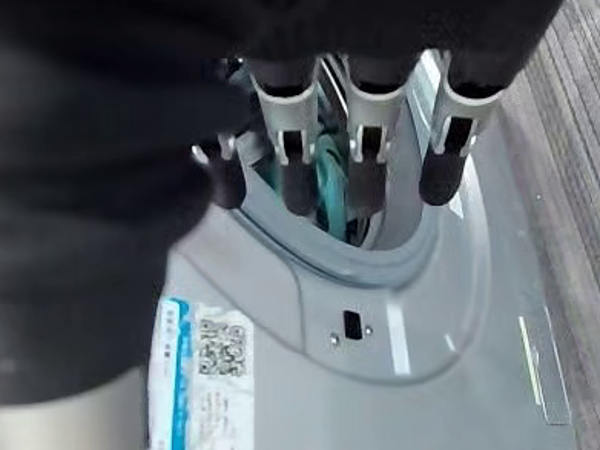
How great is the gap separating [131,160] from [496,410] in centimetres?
41.7

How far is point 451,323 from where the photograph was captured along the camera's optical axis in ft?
1.28

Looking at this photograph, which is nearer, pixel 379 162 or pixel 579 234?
pixel 379 162

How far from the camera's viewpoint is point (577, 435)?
494 millimetres

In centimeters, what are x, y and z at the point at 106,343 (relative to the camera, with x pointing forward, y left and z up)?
(6.7, 2.6, -1.6)

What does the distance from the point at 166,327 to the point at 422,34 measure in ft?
0.59

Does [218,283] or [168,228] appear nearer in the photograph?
[168,228]

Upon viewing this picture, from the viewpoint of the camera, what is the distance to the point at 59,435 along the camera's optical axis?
7.0 centimetres

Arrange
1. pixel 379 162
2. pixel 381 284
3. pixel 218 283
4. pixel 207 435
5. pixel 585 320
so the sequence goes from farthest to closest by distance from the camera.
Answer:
pixel 585 320
pixel 381 284
pixel 218 283
pixel 207 435
pixel 379 162

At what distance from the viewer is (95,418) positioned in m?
0.07

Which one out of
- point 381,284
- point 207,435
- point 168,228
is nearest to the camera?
point 168,228

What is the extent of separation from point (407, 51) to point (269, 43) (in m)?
0.02

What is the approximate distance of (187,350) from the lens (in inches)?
8.64

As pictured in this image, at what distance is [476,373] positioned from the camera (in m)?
0.39

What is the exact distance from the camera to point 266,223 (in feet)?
0.94

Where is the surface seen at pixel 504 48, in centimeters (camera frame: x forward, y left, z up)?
(7.9, -3.3, 2.8)

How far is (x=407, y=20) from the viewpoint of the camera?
2.85 inches

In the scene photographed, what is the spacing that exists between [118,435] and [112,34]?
56mm

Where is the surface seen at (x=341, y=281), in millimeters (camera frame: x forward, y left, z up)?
(314, -27, -37)

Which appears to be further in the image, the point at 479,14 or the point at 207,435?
the point at 207,435

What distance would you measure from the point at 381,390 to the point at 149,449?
0.15 m

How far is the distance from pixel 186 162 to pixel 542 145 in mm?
698

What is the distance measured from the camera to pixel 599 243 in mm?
560
